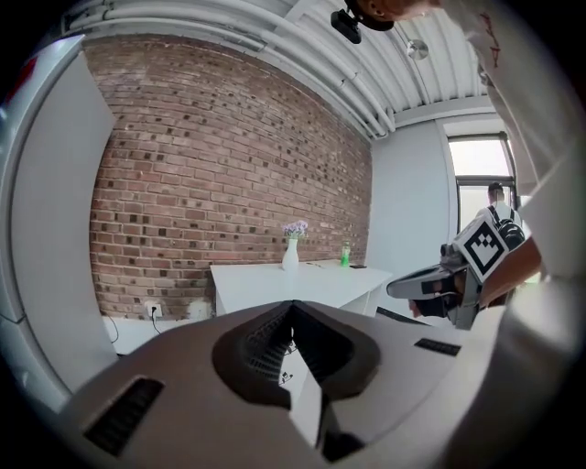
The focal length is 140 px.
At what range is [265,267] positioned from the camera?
85.7 cm

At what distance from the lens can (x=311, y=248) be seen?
1224 millimetres

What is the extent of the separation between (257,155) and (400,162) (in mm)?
1937

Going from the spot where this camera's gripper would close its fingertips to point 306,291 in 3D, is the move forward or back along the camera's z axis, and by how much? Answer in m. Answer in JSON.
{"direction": "forward", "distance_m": 0.464}

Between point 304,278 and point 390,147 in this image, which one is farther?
point 390,147

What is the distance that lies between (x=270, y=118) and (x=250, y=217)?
796 millimetres

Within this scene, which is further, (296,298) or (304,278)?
(304,278)

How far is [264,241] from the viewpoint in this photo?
3.131ft

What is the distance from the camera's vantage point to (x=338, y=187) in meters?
1.38

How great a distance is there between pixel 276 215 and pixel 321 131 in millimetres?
1019

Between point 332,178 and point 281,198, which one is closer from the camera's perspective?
point 281,198

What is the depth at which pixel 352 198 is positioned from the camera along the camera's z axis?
1547 mm

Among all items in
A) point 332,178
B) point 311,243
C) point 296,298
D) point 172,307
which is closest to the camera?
point 296,298

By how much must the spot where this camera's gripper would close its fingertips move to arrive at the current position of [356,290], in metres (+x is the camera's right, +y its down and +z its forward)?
(0.316, 0.230, 0.504)

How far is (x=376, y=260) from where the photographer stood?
1749 mm

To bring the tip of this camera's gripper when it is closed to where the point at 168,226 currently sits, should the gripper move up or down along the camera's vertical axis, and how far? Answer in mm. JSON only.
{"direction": "up", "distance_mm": 92}

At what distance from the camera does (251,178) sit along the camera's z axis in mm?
856

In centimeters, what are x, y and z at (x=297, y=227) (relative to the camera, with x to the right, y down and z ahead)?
(3.6, -3.7, 82.4)

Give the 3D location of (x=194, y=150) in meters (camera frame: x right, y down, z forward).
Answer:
(-0.564, -0.487, 0.633)

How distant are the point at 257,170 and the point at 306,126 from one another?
2.283 ft

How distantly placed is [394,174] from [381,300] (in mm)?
1773

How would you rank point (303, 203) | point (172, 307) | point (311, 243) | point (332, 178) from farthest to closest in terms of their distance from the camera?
1. point (332, 178)
2. point (311, 243)
3. point (303, 203)
4. point (172, 307)

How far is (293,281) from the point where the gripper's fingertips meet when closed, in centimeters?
60.6

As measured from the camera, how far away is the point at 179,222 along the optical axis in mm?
638

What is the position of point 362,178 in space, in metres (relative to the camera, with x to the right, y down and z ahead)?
(0.967, -0.758, 1.674)

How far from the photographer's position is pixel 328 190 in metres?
1.29

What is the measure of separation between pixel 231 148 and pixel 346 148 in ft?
4.42
